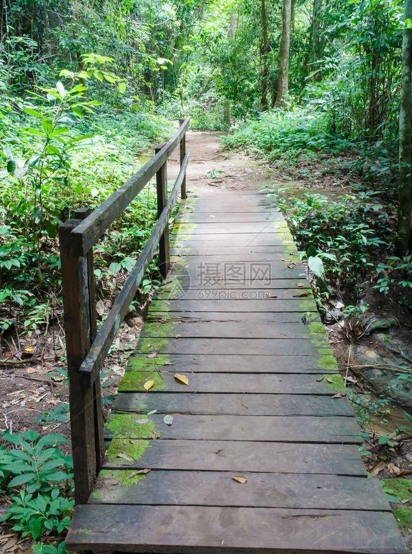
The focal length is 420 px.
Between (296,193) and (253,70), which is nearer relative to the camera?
(296,193)

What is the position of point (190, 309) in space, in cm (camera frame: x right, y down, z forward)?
(-15, 30, 392)

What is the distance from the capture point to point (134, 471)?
2245mm

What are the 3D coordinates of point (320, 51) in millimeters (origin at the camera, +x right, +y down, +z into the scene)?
(4286, -8429, 15746)

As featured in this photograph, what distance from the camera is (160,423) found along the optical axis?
101 inches

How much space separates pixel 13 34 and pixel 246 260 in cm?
1029

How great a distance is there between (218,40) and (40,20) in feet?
19.7

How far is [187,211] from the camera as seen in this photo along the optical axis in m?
6.19

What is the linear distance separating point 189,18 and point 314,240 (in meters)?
18.3

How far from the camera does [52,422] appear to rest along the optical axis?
130 inches

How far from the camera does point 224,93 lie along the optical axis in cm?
1460

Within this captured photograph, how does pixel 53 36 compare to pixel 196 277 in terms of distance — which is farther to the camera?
pixel 53 36

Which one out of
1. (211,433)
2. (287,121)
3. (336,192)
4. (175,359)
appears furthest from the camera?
(287,121)

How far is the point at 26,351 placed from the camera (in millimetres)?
4208

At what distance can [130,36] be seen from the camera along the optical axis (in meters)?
11.3

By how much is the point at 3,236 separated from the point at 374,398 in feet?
14.5

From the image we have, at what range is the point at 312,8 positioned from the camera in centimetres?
1798

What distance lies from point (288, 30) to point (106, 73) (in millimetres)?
9072

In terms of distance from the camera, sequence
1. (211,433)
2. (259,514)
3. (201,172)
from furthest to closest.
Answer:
(201,172) > (211,433) > (259,514)

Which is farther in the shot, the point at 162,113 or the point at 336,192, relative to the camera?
the point at 162,113

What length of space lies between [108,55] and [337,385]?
10.3 meters

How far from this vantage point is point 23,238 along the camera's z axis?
15.6 feet

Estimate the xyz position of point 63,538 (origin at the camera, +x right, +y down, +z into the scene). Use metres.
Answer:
(-0.75, 1.37, 2.20)
